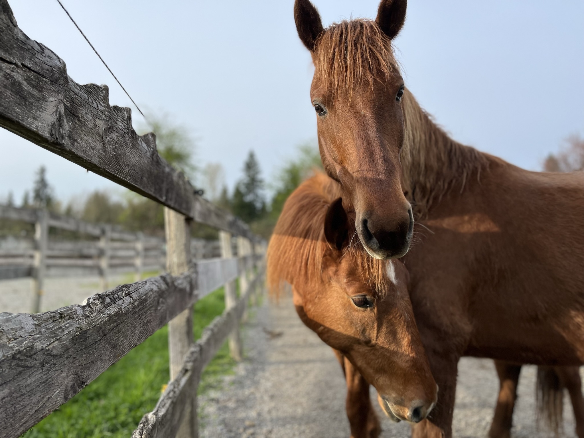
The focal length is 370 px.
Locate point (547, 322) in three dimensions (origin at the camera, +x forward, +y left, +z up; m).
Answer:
(2.15, -1.48, -0.60)

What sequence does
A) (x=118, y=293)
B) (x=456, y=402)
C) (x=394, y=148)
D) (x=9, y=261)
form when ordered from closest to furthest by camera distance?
1. (x=118, y=293)
2. (x=394, y=148)
3. (x=456, y=402)
4. (x=9, y=261)

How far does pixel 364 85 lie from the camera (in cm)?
179

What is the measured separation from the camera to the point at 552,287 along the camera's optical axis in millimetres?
2141

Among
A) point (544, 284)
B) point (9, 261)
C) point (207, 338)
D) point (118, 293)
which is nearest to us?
point (118, 293)

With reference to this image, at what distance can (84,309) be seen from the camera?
101 cm

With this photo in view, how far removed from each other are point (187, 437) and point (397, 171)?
6.64ft

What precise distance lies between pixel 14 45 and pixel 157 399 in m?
3.08

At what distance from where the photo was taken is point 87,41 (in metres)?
1.33

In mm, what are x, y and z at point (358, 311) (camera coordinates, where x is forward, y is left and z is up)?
(1994, -357, -497)

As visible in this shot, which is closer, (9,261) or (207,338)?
(207,338)

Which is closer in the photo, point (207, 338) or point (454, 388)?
point (454, 388)

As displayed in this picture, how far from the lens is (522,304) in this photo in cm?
217

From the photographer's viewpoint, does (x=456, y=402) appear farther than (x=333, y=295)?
Yes

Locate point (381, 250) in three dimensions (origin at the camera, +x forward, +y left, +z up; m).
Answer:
(1.50, -0.37, -0.13)

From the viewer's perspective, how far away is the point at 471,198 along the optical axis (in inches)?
90.7

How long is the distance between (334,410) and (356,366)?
5.75 ft

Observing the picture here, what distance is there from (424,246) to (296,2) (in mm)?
1518

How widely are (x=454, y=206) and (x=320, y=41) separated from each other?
126 centimetres

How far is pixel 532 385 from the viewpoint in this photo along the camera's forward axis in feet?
14.5

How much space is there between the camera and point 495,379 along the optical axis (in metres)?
4.49

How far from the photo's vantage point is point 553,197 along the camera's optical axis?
2285 millimetres

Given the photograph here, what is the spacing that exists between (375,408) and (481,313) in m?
1.85
